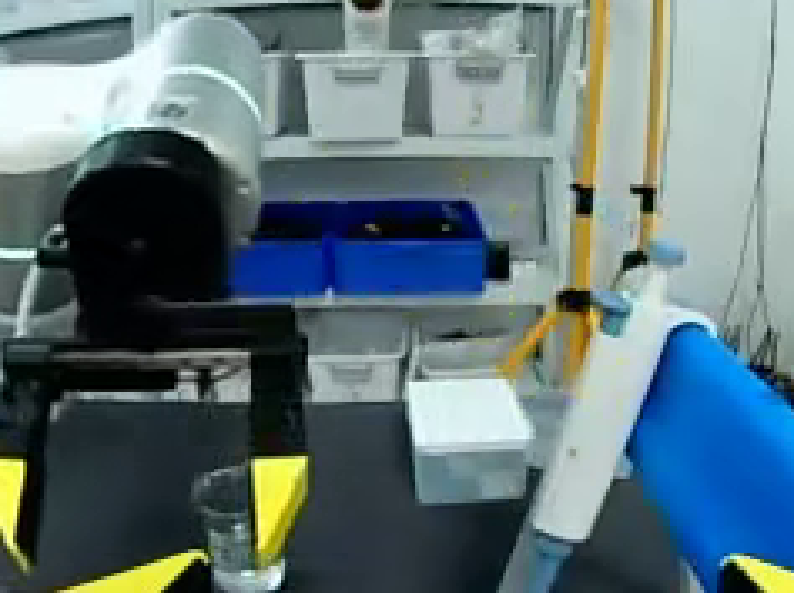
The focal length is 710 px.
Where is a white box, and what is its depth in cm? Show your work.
Position in the image: (356, 88)
Edge pixels: (306, 97), (403, 97)
Apparent size = 403 - 306 = 97 px
Real size ≈ 24.8 cm
Depth = focal length * real size / apparent size = 710 * 24.8 / 97 = 181.5 cm
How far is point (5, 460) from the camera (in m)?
0.215
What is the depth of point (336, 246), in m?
1.842
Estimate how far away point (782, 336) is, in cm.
272.2
